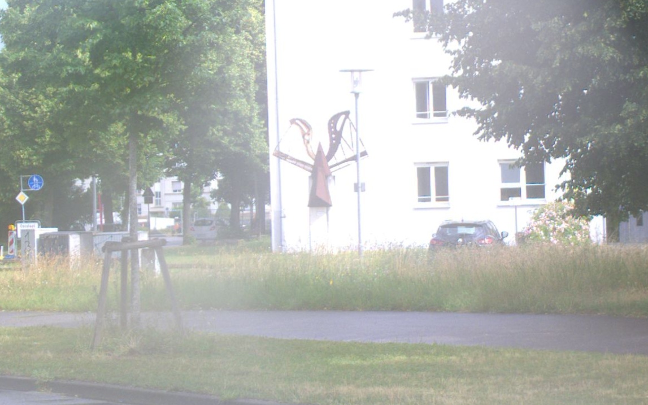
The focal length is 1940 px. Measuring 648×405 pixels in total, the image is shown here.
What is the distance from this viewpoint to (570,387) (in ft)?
52.1

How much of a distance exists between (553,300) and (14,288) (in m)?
11.9

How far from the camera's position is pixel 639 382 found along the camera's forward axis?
1603cm

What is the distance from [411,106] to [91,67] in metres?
42.3

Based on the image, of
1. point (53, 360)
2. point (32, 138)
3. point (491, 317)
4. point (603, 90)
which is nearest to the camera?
point (53, 360)

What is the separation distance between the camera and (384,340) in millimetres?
21359

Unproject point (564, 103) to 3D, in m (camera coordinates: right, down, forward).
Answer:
(3.31, -1.36, 26.94)

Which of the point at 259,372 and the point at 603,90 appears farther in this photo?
the point at 603,90

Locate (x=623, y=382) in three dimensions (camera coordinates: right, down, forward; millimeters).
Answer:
(2471, 1478, 16085)

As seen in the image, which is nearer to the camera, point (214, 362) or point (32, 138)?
point (214, 362)

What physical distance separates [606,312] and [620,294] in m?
0.88

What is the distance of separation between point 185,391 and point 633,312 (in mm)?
9244

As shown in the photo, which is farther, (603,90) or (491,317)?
(603,90)

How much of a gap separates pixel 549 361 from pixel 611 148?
947 centimetres

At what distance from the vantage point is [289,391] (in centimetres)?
1594

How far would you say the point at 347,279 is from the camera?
30254 millimetres

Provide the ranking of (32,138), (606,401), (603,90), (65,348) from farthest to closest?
1. (32,138)
2. (603,90)
3. (65,348)
4. (606,401)

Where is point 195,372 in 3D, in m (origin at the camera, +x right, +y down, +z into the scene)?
(-1.22, 1.61, 18.36)

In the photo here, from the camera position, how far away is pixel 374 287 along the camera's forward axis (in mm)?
27887

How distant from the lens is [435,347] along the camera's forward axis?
20573 mm

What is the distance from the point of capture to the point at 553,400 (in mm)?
14745

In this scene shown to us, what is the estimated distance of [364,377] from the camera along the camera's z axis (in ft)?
57.8

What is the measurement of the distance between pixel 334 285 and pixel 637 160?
17.8ft
